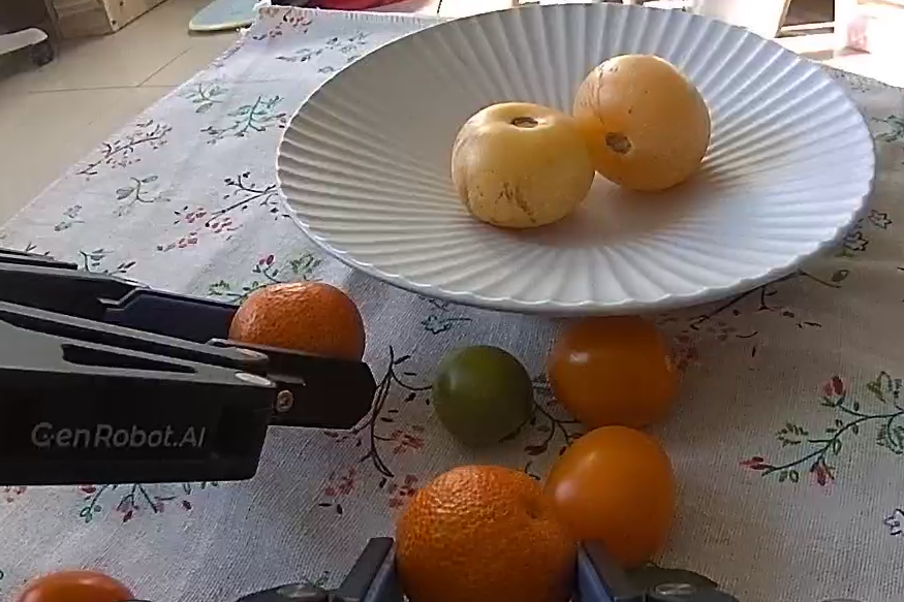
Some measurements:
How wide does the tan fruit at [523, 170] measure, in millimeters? 47 millimeters
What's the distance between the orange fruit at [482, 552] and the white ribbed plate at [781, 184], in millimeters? 182 millimeters
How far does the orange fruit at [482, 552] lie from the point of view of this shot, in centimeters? 12.2 centimeters
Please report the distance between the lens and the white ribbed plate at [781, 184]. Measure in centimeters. 24.1 centimeters
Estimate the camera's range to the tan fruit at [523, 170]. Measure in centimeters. 24.2 centimeters
